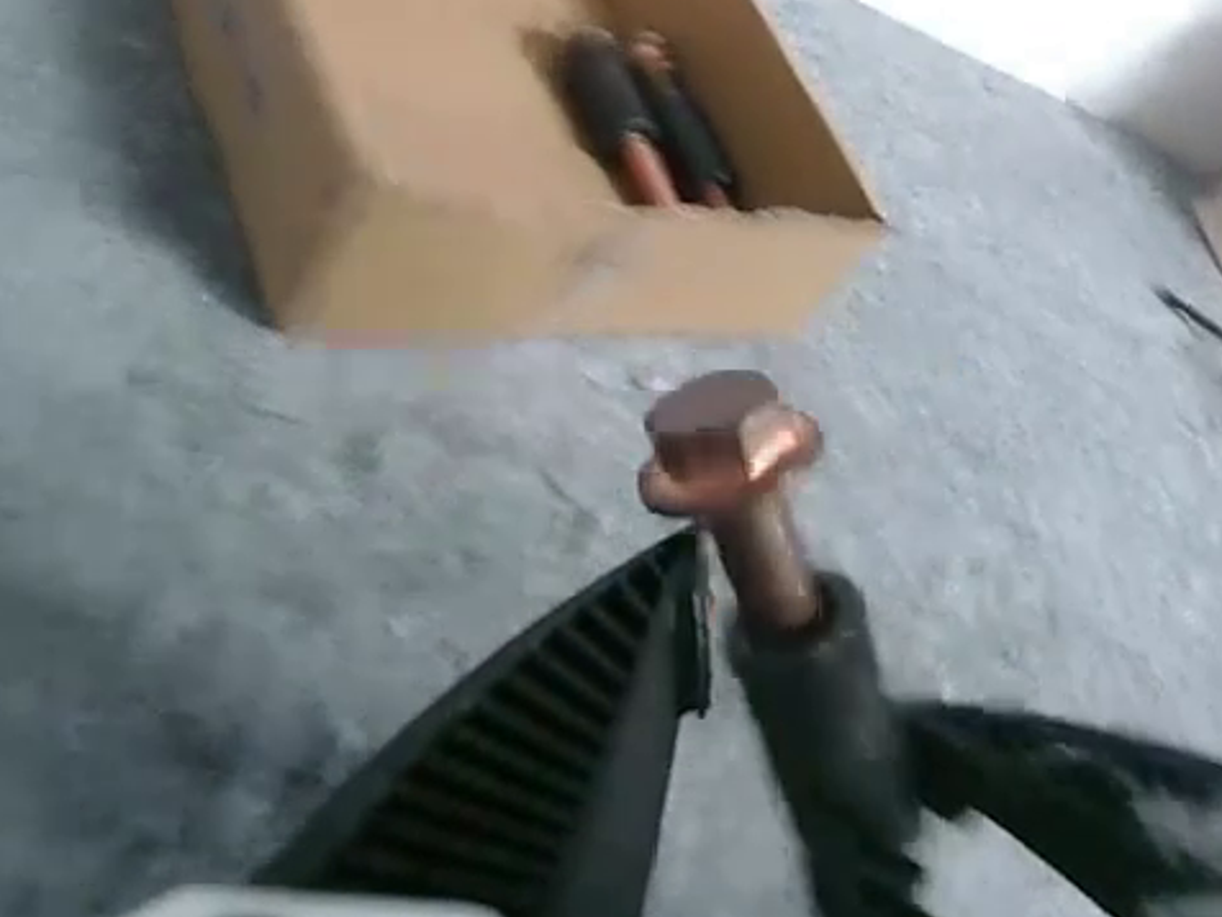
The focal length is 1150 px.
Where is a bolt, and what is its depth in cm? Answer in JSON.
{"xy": [730, 440], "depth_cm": 11.4}
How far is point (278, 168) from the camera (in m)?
0.23
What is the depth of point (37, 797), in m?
0.17
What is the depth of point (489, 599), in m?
0.23
